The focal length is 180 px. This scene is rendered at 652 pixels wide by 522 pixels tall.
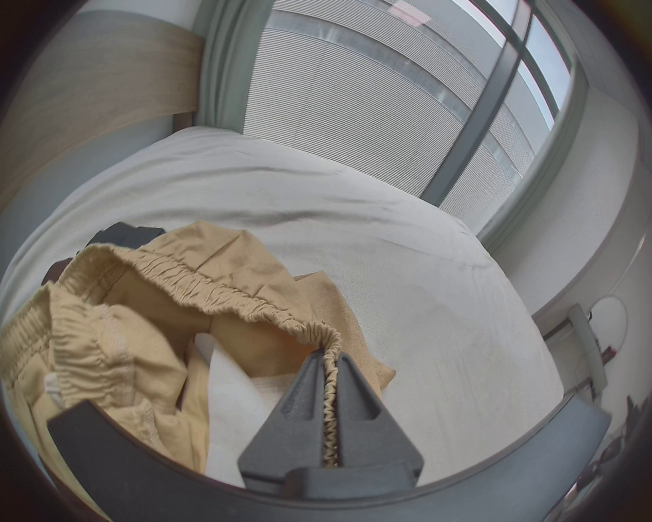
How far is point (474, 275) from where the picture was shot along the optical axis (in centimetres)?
53.4

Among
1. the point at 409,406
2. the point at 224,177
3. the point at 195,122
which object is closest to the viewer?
the point at 409,406

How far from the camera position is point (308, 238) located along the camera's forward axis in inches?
12.39

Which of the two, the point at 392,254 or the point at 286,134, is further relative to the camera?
the point at 286,134

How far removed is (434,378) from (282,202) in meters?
0.431

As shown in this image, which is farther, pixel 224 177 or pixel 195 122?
pixel 195 122

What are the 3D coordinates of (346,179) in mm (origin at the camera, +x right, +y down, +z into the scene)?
(83, -333, 678)

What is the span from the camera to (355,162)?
3.343 ft

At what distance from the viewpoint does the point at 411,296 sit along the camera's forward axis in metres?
0.313

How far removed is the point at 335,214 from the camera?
41.6cm

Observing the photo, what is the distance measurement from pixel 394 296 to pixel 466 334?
0.665ft

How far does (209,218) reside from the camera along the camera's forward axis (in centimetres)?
25.3

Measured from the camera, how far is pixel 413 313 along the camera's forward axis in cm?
28.4

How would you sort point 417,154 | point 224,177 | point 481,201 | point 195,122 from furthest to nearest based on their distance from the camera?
point 481,201 → point 417,154 → point 195,122 → point 224,177

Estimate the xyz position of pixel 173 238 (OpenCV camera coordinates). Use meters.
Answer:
(-0.124, -0.018, 0.114)

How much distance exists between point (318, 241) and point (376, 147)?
3.251ft

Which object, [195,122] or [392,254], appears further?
[195,122]

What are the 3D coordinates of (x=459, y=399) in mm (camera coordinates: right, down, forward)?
(214, 221, 192)

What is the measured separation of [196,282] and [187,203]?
0.248m

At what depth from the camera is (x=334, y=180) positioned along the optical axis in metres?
0.610

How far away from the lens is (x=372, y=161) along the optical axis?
102.4 cm

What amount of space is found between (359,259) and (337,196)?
25.5cm

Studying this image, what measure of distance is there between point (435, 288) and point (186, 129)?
1114 millimetres
